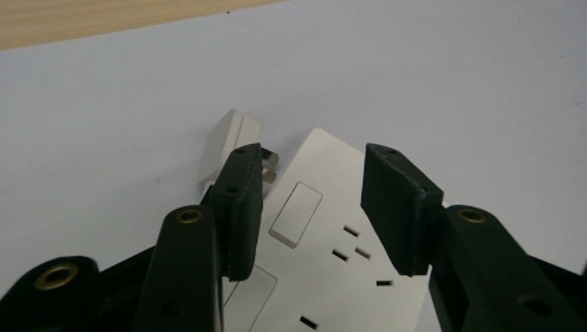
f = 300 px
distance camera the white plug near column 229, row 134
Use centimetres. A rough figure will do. 14 cm.
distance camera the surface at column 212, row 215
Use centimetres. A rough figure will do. 7 cm.
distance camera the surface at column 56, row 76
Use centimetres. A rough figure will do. 18 cm.
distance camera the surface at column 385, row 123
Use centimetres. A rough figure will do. 20 cm.
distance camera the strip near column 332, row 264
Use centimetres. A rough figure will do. 13 cm.
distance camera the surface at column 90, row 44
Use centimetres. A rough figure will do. 19 cm.
